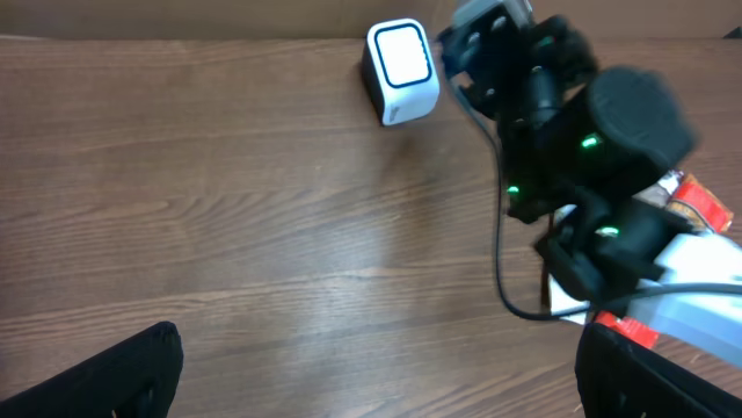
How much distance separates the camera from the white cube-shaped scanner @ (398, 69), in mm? 526mm
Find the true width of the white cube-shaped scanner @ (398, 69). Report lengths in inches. 4.0in
